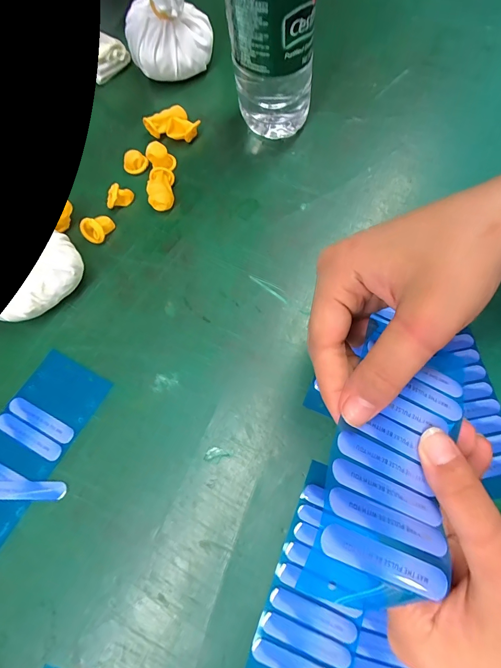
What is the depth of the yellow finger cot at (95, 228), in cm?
27.1
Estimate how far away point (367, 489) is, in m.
0.138
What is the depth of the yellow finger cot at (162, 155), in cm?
29.3
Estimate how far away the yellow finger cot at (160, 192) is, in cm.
28.5
